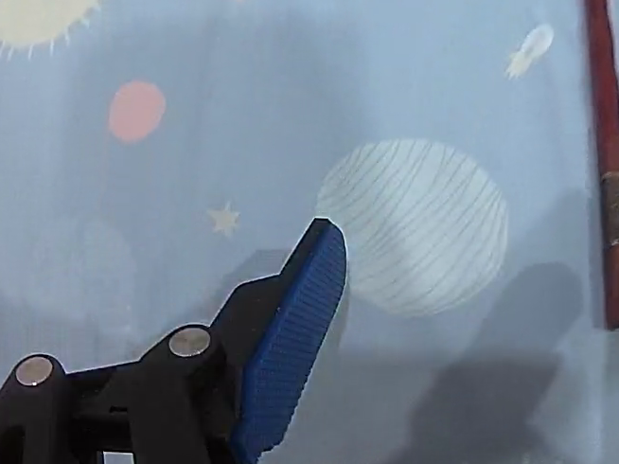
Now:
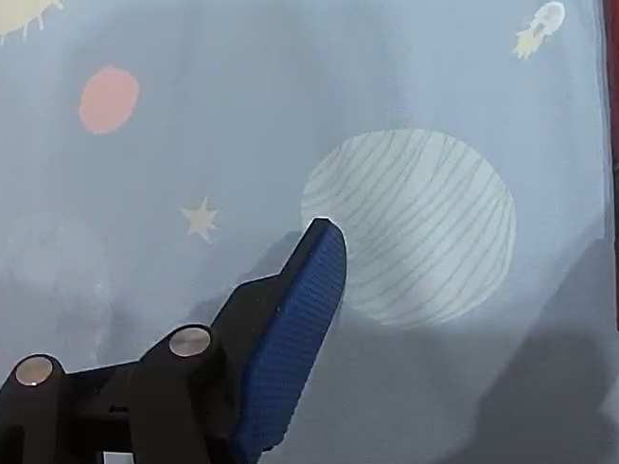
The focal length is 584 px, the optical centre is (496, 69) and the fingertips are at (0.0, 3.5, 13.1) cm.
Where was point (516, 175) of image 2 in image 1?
[508, 182]
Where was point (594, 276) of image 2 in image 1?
[580, 274]
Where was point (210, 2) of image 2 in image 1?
[228, 22]
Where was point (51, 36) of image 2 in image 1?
[77, 50]
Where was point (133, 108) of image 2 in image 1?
[160, 120]
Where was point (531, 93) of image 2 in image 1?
[522, 109]
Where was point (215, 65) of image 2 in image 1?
[235, 81]
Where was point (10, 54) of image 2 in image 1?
[37, 66]
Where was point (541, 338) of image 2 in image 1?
[531, 328]
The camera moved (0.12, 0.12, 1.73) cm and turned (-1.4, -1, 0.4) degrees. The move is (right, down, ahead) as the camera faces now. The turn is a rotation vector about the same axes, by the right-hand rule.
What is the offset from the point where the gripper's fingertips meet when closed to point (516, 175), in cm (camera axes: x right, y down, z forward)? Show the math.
Match in image 1: (508, 182)
Lens distortion: small
Without the rotation = (508, 182) rotated by (1.4, 1, -0.4) degrees = (519, 167)
Disparity in y = 167 − 175 = -8 px, too small to triangulate
Estimated depth ≈ 13.3 cm
Right of the camera = (x − centre x) × depth ÷ focal length = (516 − 496) × 13.3 ÷ 584 = 0.5 cm
Down from the camera = (y − centre y) × depth ÷ focal length = (175 − 69) × 13.3 ÷ 584 = 2.4 cm
Offset = (right, down, depth) − fingertips = (0.5, 2.4, 13.3) − (0.0, 3.5, 13.1) = (0.5, -1.1, 0.2) cm
Between the fingers? maybe
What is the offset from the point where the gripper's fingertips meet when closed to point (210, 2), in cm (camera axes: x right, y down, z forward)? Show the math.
Match in image 1: (228, 22)
Lens distortion: too large to triangulate
Estimated depth ≈ 15.0 cm
Right of the camera ≈ -8.1 cm
Down from the camera ≈ -1.9 cm
Offset = (right, down, depth) − fingertips = (-8.1, -1.9, 15.0) − (0.0, 3.5, 13.1) = (-8.1, -5.4, 1.9) cm
Between the fingers? no
